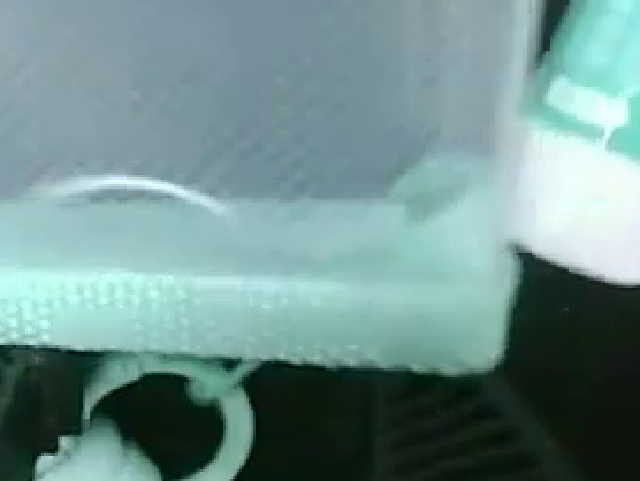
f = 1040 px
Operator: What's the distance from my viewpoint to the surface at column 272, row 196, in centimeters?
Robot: 12.0
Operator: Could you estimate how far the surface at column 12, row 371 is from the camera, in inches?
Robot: 4.3
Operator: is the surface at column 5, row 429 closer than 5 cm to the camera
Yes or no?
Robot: No
